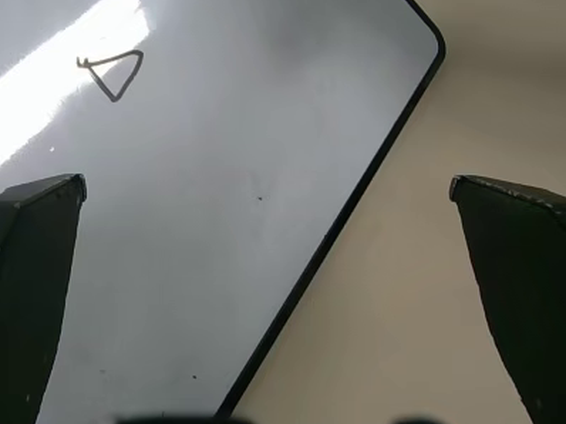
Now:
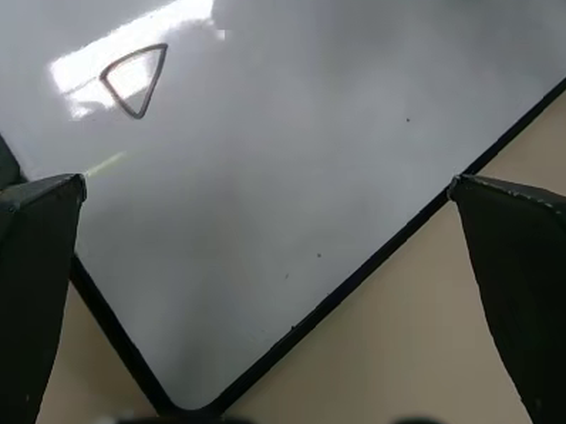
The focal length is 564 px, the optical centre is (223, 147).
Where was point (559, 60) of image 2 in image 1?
[403, 86]
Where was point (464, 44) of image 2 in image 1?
[302, 104]
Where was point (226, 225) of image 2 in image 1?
[76, 398]
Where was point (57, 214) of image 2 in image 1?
on the gripper
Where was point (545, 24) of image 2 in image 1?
[381, 55]
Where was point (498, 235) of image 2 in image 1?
on the gripper
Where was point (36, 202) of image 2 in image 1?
on the gripper
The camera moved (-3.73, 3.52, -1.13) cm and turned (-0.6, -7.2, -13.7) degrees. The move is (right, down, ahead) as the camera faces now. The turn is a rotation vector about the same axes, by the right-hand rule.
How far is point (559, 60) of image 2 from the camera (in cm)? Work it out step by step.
Same point in image 1: (403, 86)
Lens distortion: small
Corrected for the turn = (403, 86) rotated by (0.6, 7.2, 13.7) degrees = (495, 132)
Disparity in y = 132 - 60 = 72 px
Pixels from centre = 132 - 147 = -15 px
Depth = (focal length · move down - pixels from centre · move ahead) / disparity = (564 · 3.52 - (-15) · (-1.13)) / 72 = (1985.28 - 16.95) / 72 = 1968.33 / 72 = 27.3 cm
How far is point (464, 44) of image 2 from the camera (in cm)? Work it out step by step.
Same point in image 1: (302, 104)
Lens distortion: small
Corrected for the turn = (302, 104) rotated by (0.6, 7.2, 13.7) degrees = (384, 126)
Disparity in y = 126 - 44 = 82 px
Pixels from centre = 126 - 147 = -21 px
Depth = (focal length · move down - pixels from centre · move ahead) / disparity = (564 · 3.52 - (-21) · (-1.13)) / 82 = (1985.28 - 23.73) / 82 = 1961.55 / 82 = 23.9 cm
